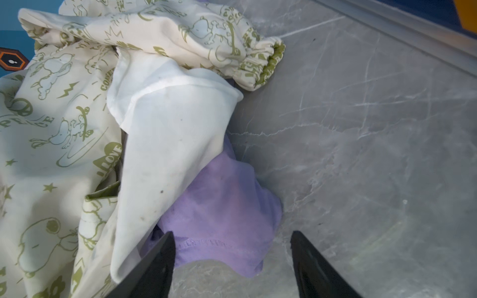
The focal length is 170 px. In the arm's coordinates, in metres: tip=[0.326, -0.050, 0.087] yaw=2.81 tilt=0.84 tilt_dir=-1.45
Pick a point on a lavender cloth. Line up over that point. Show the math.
Lavender cloth: pixel (222, 219)
Going straight down, the gripper lands at: (258, 224)
Offset right in the picture ~ -0.025 m
Offset up in the picture ~ 0.005 m
Picture right, in the arm's axes = (cos(yaw), sin(yaw)) = (cos(2.81), sin(2.81)) = (-0.946, 0.326)
Picture up, in the arm's axes = (-sin(yaw), cos(yaw)) = (-0.326, -0.946)
Move = offset right * picture right + offset up * picture up = -0.025 * (-0.946, 0.326) + 0.005 * (-0.326, -0.946) = (0.022, -0.013) m
Goal = tip + move = (0.326, -0.050) + (0.022, -0.013) = (0.348, -0.063) m
Distance to move = sqrt(0.022**2 + (-0.013)**2) = 0.026 m
Lined up before the move (within 0.02 m)? 0.026 >= 0.02, so no
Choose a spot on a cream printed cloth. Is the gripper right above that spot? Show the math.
Cream printed cloth: pixel (62, 258)
Going straight down, the gripper lands at: (258, 224)
Offset right in the picture ~ -0.145 m
Offset up in the picture ~ -0.022 m
Picture right, in the arm's axes = (cos(yaw), sin(yaw)) = (cos(2.81), sin(2.81)) = (-0.946, 0.326)
Picture up, in the arm's axes = (-sin(yaw), cos(yaw)) = (-0.326, -0.946)
Move = offset right * picture right + offset up * picture up = -0.145 * (-0.946, 0.326) + (-0.022) * (-0.326, -0.946) = (0.144, -0.026) m
Goal = tip + move = (0.326, -0.050) + (0.144, -0.026) = (0.470, -0.076) m
Distance to move = sqrt(0.144**2 + (-0.026)**2) = 0.146 m
Lined up (within 0.02 m)? 0.146 >= 0.02, so no
